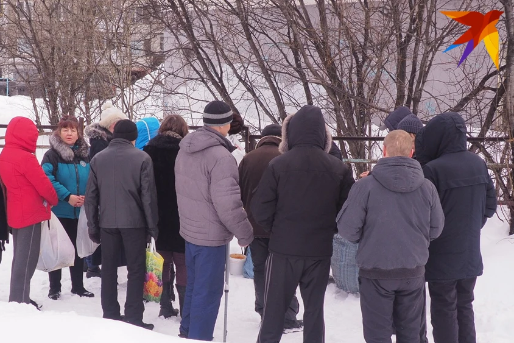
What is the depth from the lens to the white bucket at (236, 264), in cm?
598.8
